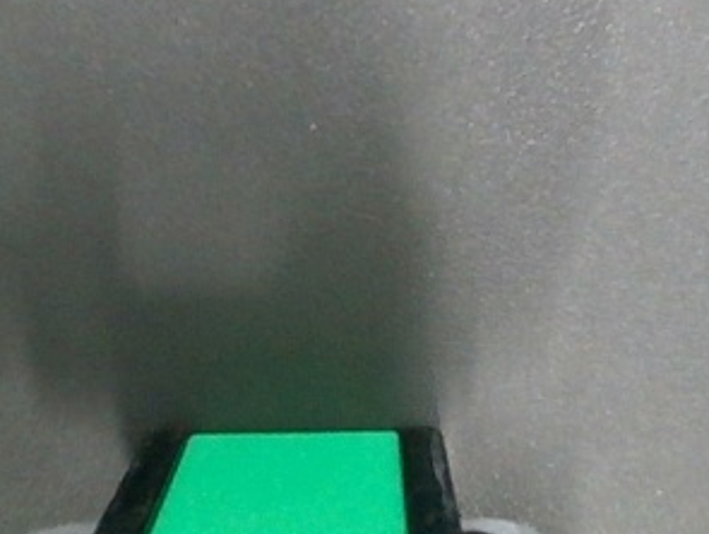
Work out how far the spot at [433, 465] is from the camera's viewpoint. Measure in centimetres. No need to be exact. The camera is 15 centimetres from the spot at [433, 465].
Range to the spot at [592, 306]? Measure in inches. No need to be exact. Close to 6 inches.
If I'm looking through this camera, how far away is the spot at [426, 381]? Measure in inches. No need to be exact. I'd estimate 6 inches.
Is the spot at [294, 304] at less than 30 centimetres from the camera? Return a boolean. True
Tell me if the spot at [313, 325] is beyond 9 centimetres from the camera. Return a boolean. True
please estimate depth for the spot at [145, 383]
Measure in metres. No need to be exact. Around 0.16 metres.
